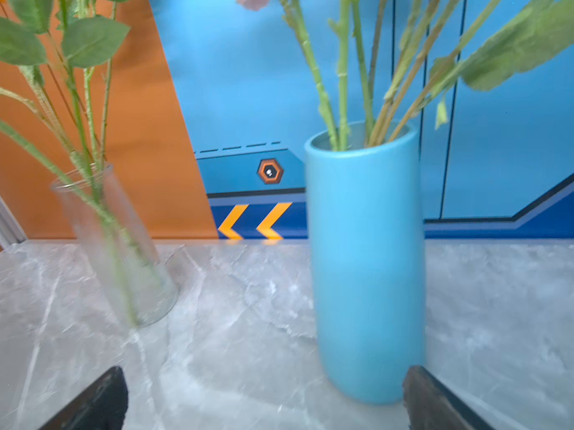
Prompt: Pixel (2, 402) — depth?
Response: 30.0 centimeters

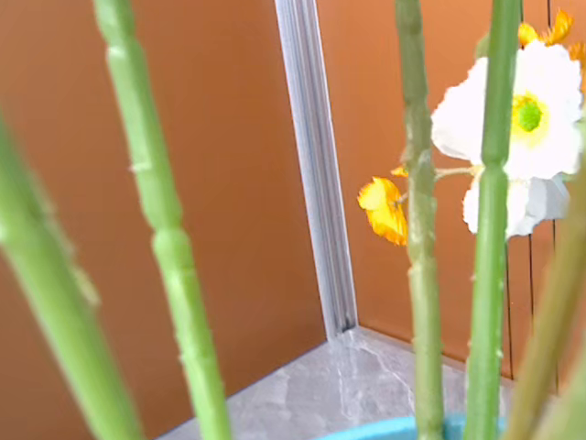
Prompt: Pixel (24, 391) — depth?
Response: 82.0 centimeters

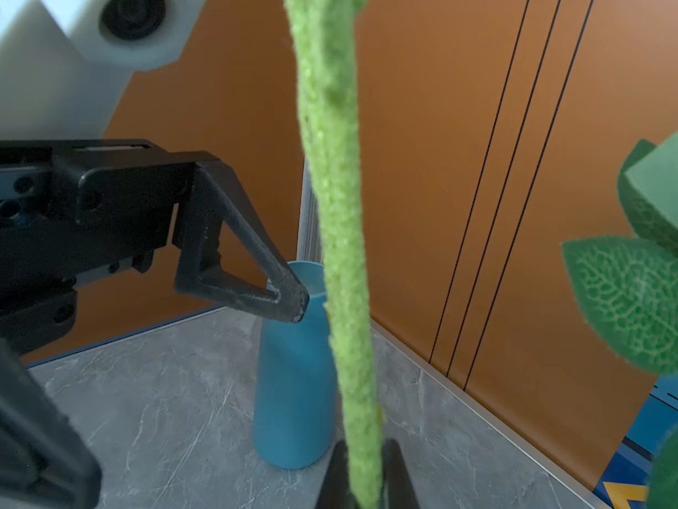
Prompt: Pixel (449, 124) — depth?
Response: 54.0 centimeters

